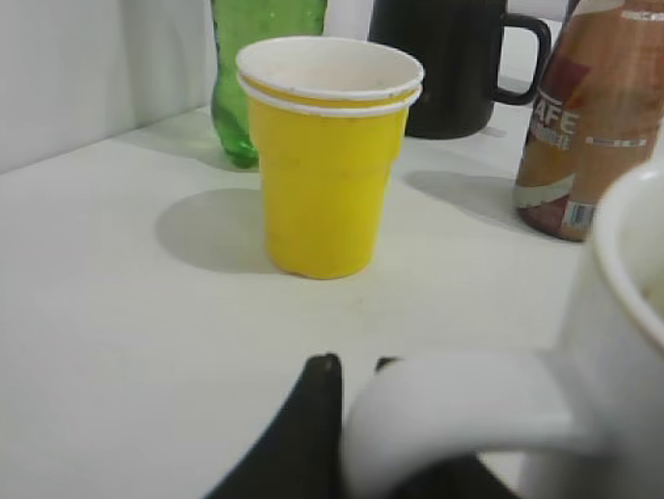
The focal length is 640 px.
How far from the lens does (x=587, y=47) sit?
0.890 feet

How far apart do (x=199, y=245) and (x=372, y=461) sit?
21.7cm

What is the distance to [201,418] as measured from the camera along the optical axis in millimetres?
201

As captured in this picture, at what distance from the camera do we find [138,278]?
0.260m

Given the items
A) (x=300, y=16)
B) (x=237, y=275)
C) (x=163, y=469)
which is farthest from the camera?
(x=300, y=16)

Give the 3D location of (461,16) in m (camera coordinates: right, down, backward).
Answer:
(0.075, -0.136, -0.372)

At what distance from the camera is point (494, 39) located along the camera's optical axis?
393 mm

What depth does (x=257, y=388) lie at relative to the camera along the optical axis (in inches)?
8.39

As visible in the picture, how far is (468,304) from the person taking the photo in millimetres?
260

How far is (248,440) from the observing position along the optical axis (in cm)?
19.5

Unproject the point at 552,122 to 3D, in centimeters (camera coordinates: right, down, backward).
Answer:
(10.0, -5.8, -29.1)

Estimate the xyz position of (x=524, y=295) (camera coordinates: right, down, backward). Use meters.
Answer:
(0.080, 0.019, -0.268)

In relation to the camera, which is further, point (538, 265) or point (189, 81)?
point (189, 81)

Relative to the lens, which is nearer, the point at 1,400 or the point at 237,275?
the point at 1,400

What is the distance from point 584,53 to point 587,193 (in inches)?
2.45

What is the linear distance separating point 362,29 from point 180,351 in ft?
1.325

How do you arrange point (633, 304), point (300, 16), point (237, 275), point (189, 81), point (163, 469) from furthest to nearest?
point (189, 81)
point (300, 16)
point (237, 275)
point (163, 469)
point (633, 304)

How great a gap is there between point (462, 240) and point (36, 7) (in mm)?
231

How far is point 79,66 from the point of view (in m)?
0.338

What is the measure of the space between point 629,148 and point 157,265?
21.0 cm

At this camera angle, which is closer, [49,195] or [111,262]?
[111,262]

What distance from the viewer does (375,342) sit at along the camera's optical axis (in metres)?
0.236
